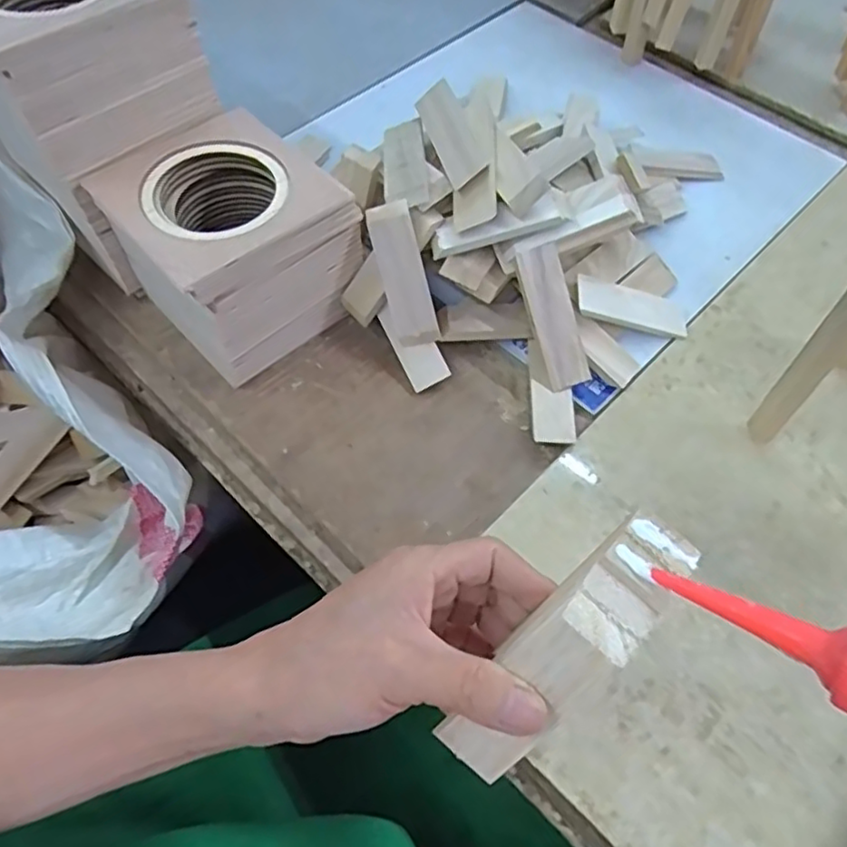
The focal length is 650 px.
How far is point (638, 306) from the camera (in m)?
0.486
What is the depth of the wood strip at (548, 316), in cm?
46.2
